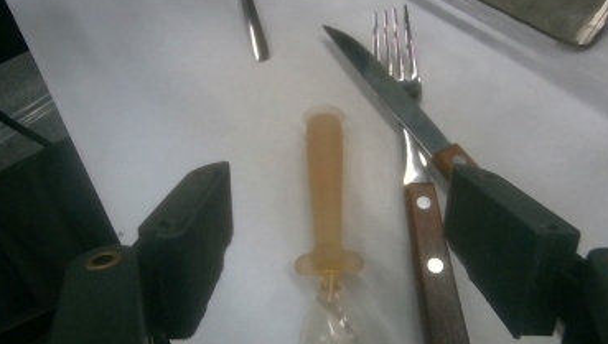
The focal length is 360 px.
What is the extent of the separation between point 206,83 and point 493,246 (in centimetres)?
18.7

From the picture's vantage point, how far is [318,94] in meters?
0.20

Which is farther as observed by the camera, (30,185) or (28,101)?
(28,101)

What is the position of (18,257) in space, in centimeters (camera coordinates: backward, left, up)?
(-25.1, 19.8, -6.0)

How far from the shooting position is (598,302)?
0.06 metres

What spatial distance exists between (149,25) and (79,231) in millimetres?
155

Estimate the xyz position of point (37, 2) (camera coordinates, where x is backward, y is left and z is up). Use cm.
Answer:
(-29.5, 22.3, 14.2)

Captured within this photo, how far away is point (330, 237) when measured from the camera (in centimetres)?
15.0

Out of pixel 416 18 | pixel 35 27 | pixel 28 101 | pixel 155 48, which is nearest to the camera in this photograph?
pixel 416 18

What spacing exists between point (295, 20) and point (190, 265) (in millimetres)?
203

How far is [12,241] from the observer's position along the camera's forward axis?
0.862ft

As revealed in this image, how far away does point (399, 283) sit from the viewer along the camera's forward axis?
0.489 feet

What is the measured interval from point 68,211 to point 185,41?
15.2 cm

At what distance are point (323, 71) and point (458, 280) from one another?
0.433 ft

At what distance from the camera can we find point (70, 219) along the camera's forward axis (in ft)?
0.85

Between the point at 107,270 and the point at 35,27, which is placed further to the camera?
the point at 35,27

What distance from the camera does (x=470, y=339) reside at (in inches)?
5.36

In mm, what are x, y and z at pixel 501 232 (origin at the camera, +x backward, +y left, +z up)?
(-78, -43, -13)

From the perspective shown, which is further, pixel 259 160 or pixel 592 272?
pixel 259 160

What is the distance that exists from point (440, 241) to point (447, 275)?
0.045 ft

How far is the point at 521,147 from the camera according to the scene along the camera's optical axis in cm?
16.8

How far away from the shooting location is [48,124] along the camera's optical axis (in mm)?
1164

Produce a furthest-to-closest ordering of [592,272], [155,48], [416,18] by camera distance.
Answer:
[155,48] > [416,18] > [592,272]
